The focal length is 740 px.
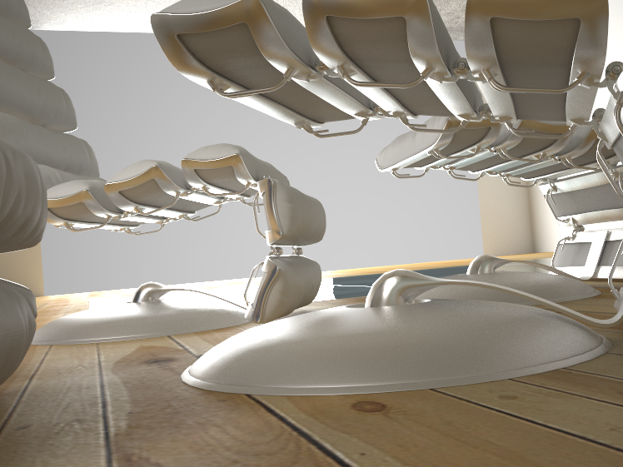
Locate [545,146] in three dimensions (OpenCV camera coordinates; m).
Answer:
(0.52, -0.19, 1.60)

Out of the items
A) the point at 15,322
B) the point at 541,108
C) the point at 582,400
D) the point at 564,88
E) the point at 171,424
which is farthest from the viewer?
the point at 541,108

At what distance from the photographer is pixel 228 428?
0.61m

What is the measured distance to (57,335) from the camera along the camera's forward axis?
159 centimetres

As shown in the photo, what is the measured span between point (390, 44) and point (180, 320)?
0.99 metres

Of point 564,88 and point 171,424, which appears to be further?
point 564,88

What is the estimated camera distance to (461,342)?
756 millimetres

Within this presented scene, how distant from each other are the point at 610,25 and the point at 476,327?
275 inches

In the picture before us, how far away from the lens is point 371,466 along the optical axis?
0.46 metres

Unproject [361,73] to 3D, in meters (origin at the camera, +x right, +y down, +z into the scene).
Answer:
(0.06, -0.18, 0.85)

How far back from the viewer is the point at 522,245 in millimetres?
8312

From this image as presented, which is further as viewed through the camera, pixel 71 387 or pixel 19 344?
pixel 71 387

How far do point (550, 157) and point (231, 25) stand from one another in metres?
1.11

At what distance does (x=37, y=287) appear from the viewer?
6.83 m

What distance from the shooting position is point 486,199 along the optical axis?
8219mm

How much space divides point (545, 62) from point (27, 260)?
6713 millimetres

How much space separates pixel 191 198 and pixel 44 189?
0.83 m

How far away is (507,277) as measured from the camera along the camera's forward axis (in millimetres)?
1638

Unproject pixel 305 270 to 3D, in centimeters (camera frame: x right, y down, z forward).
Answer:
(-1, 9, 172)

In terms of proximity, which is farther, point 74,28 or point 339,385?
point 74,28

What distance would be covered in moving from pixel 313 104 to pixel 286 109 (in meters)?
0.04

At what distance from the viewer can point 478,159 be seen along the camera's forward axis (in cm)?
177

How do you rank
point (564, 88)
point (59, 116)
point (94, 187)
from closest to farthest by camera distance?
point (564, 88) < point (94, 187) < point (59, 116)
